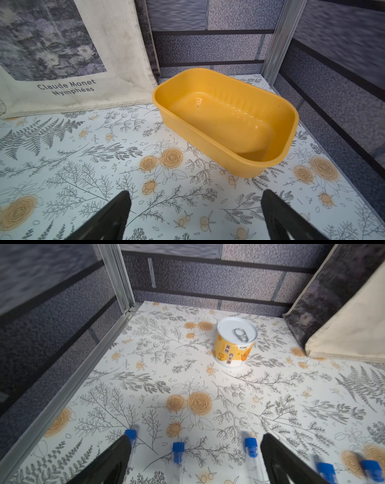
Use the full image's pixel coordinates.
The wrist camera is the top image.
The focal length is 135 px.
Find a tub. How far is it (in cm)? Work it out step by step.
Position in the image: (208, 151)
Opposite edges: (152, 94), (290, 148)
Size in pixels = √((290 - 152)² + (148 - 94)²) = 148 px
True size ≈ 23.0 cm
Depth = focal length × true size / size in pixels = 135 × 23.0 / 148 = 21.0 cm
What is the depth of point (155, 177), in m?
0.216
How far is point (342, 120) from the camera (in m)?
0.267
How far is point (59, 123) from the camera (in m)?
0.293
